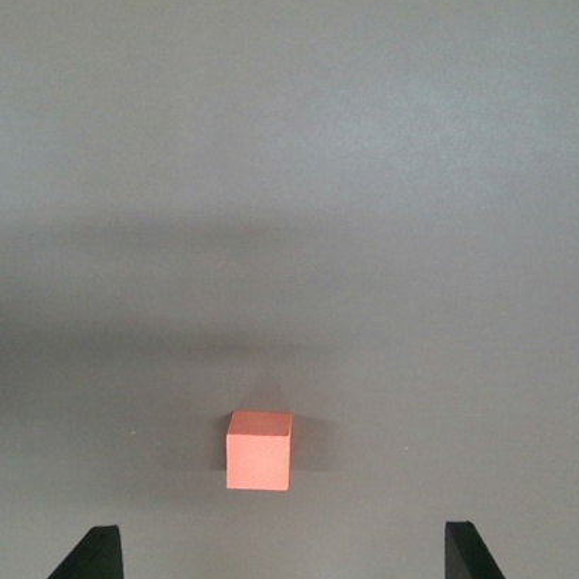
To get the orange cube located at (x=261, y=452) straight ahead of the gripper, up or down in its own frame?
Move the gripper down.

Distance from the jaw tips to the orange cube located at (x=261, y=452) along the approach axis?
368 millimetres ahead.

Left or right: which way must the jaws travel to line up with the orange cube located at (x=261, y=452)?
Easy: left.

